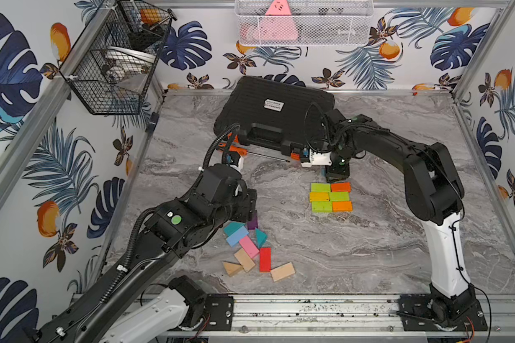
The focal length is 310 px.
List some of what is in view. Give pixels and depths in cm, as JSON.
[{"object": "black wire basket", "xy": [112, 68], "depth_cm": 84.7}, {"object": "pink triangle card", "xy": [278, 19], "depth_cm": 94.0}, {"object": "pink block", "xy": [249, 246], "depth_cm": 85.7}, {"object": "red block", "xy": [265, 252], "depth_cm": 84.8}, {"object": "natural wood rectangular block", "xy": [278, 272], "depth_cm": 81.5}, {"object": "natural wood triangle block", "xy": [231, 268], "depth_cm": 81.1}]
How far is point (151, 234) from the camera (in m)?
0.488
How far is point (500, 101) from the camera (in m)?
1.024
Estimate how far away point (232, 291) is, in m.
0.799
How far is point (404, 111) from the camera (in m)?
1.181
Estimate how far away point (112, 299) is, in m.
0.430
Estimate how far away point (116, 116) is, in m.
0.993
